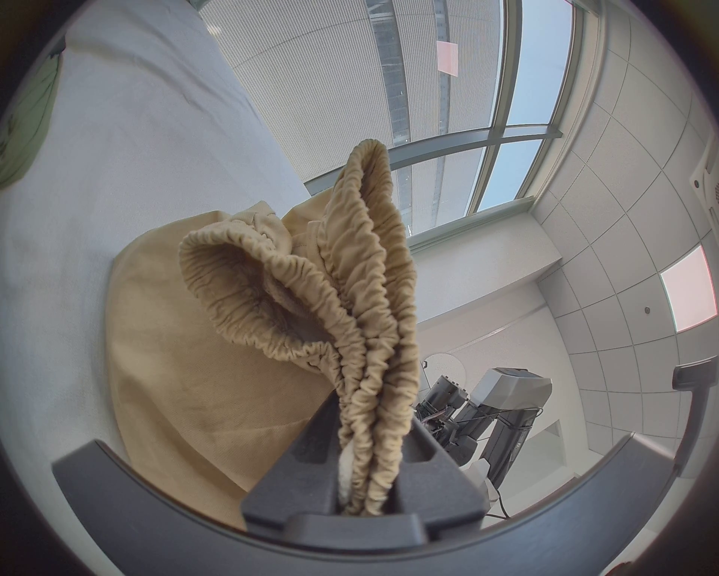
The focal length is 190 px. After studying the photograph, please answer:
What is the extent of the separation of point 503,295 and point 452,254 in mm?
1220

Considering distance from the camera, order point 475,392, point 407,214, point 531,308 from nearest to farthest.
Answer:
point 475,392
point 407,214
point 531,308

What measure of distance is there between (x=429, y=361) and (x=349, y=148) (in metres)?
2.518

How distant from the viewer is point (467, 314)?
2.460 m

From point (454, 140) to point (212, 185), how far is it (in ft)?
5.298

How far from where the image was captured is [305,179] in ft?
4.194

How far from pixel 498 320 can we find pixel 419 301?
1.452 metres

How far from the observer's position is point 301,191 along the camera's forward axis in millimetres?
966

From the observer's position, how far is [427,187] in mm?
1579

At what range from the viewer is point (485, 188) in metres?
1.765

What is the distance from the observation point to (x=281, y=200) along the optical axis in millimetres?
604

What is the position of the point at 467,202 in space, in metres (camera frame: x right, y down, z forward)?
(1.231, -0.982, 1.921)

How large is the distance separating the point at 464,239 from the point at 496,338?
4.888ft

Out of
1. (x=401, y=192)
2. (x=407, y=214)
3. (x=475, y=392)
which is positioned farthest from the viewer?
(x=407, y=214)

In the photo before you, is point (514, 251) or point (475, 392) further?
point (514, 251)

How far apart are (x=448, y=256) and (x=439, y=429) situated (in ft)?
6.688

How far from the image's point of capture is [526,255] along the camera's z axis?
1.857 metres

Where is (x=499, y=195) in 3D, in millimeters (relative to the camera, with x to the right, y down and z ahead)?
(1713, -1133, 1912)

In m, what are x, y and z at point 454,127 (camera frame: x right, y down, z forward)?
(0.732, -1.240, 1.128)

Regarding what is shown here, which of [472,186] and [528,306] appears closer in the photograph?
[472,186]

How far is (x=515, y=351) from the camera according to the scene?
88.00 inches

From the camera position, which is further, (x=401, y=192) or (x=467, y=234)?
(x=467, y=234)

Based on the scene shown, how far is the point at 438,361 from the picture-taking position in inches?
94.45
